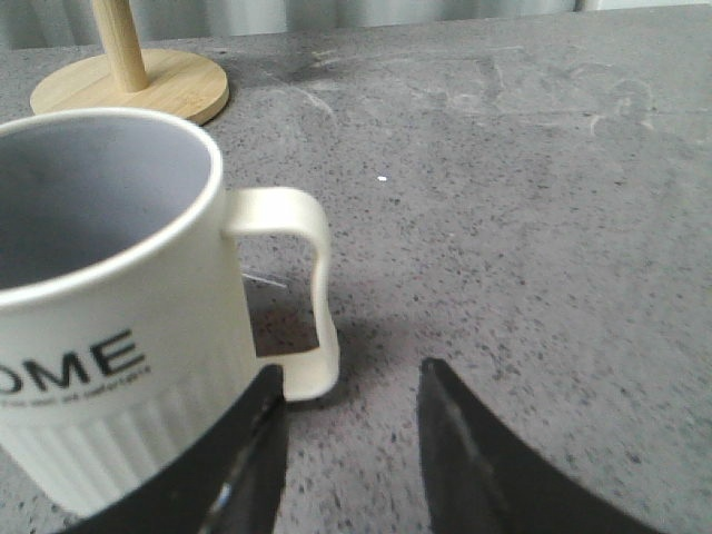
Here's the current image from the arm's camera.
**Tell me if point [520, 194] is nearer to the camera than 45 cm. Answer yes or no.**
yes

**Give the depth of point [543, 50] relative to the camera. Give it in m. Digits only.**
0.442

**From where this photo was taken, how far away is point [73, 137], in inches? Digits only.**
6.2

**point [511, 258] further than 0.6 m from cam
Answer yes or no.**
no

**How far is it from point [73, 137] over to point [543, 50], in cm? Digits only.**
38.9

